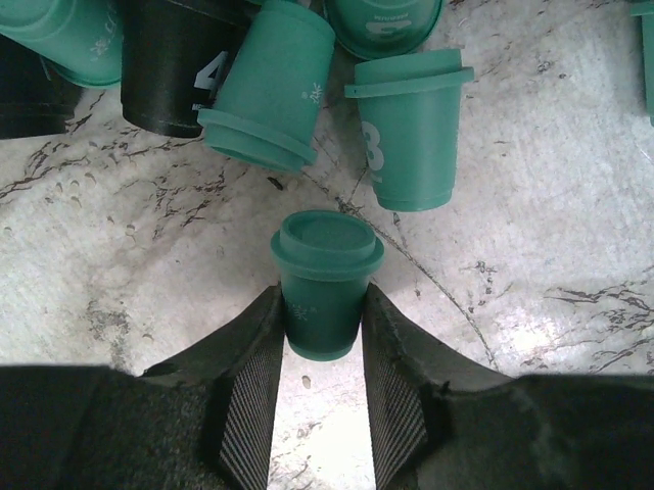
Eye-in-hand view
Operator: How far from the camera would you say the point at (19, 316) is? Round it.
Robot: In camera coordinates, the point at (19, 316) has a depth of 0.16 metres.
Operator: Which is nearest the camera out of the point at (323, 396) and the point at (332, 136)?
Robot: Of the two, the point at (323, 396) and the point at (332, 136), the one nearest the camera is the point at (332, 136).
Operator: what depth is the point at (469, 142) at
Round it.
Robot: In camera coordinates, the point at (469, 142) has a depth of 0.14 metres.
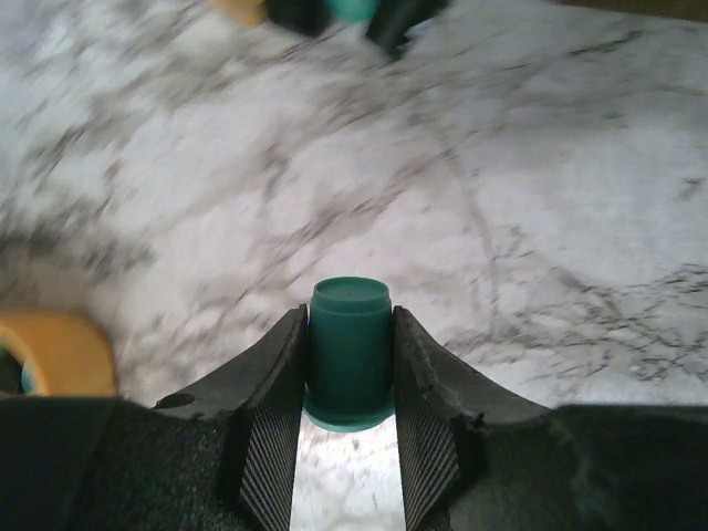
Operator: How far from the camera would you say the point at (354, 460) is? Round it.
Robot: In camera coordinates, the point at (354, 460) has a depth of 0.28 metres.
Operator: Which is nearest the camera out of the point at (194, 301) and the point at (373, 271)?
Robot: Of the two, the point at (194, 301) and the point at (373, 271), the one nearest the camera is the point at (373, 271).
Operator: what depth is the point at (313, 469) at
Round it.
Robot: In camera coordinates, the point at (313, 469) has a depth of 0.29 metres.
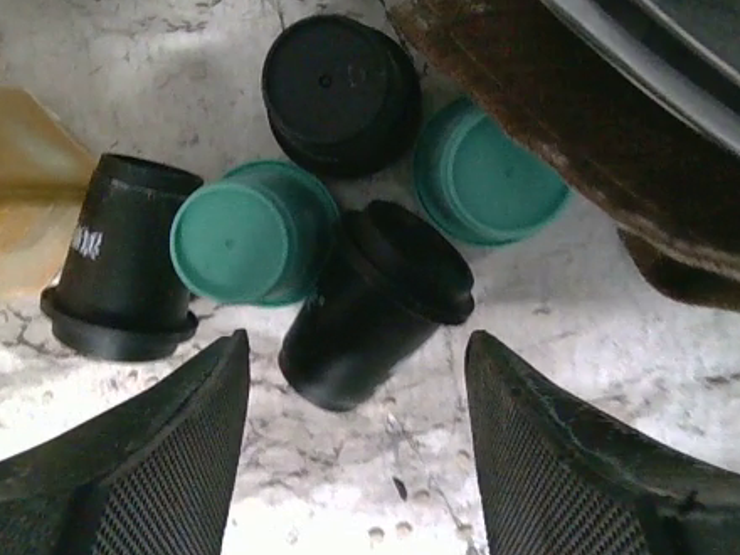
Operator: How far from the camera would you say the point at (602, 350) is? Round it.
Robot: In camera coordinates, the point at (602, 350) has a depth of 0.16 metres.
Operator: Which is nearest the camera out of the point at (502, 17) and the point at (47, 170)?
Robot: Of the two, the point at (502, 17) and the point at (47, 170), the one nearest the camera is the point at (502, 17).
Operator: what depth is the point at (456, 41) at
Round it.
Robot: In camera coordinates, the point at (456, 41) has a depth of 0.11 metres.
